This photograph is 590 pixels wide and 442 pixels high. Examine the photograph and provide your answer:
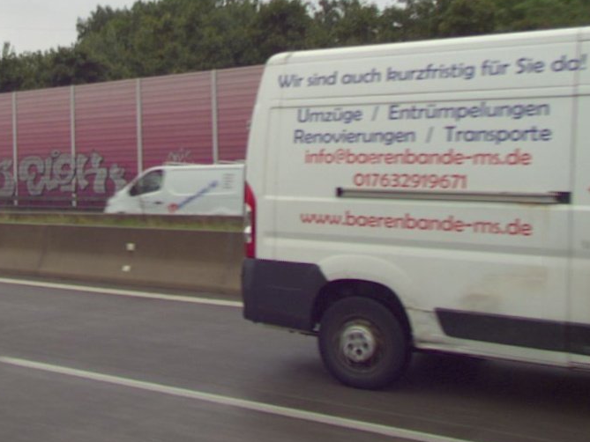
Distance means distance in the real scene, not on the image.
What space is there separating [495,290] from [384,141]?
1.23m

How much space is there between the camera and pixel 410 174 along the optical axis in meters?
6.40

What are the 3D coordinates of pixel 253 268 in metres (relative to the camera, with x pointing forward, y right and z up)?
(6.94, -0.33, -0.36)

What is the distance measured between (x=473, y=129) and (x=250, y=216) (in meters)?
1.80

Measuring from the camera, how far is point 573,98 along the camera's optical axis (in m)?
5.89

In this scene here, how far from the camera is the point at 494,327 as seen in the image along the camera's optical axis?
6109 millimetres

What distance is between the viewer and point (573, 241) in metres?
5.92

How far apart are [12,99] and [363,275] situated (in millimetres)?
38676

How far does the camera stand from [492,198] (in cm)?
618

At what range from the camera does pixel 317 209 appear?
670 centimetres

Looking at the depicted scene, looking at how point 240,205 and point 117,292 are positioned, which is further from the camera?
point 117,292

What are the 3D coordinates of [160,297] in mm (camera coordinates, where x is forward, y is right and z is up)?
(7470, -1136, -632)

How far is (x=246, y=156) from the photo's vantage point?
701cm

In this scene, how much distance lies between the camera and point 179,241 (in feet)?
23.9

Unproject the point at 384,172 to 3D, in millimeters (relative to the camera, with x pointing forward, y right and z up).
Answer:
(6497, 596, 340)

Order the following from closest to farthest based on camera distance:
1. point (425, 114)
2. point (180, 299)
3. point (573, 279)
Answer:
point (573, 279) → point (425, 114) → point (180, 299)

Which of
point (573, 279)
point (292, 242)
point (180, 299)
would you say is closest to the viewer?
point (573, 279)

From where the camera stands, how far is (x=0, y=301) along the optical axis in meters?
10.8

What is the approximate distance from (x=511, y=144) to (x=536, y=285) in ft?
2.95

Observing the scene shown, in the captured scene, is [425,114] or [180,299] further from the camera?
[180,299]

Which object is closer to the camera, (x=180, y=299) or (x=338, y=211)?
(x=338, y=211)

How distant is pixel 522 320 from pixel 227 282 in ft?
7.13

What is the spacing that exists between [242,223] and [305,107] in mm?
1008
